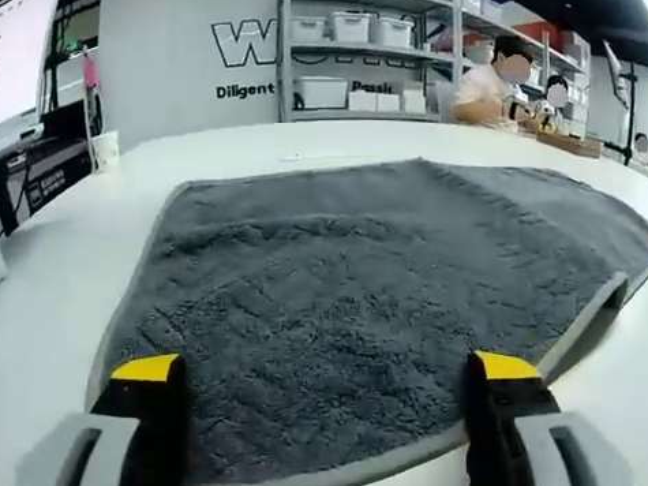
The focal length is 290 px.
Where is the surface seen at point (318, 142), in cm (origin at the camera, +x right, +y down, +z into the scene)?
(-1.2, -21.1, 58.4)

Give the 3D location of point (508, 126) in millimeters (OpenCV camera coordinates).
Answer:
(955, -593, 1180)

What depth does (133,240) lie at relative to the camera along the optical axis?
0.719ft

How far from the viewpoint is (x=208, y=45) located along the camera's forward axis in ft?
6.488

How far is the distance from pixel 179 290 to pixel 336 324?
98 millimetres

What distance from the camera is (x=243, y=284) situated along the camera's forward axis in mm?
168

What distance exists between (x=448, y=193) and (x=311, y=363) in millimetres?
259

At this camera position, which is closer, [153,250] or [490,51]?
[153,250]

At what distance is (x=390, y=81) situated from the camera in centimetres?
259.0

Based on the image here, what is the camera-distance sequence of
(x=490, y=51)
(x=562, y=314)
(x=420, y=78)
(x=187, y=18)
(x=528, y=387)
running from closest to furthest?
(x=528, y=387) → (x=562, y=314) → (x=187, y=18) → (x=490, y=51) → (x=420, y=78)

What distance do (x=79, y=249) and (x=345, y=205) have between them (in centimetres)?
26.8

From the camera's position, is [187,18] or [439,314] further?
[187,18]

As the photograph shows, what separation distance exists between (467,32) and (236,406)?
3.743 metres

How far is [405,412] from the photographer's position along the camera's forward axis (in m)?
0.097

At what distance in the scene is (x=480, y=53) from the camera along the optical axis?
2.167 metres

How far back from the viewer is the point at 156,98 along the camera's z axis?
2017mm

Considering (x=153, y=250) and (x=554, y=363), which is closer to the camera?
(x=554, y=363)

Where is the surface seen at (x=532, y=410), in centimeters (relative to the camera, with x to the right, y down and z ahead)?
(6.2, 5.0, 5.8)

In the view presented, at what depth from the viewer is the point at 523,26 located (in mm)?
2548

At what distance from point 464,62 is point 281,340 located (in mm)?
2887

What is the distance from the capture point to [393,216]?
24.9 centimetres

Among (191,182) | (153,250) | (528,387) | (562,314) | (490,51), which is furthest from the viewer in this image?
(490,51)

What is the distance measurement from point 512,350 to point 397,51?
7.955ft
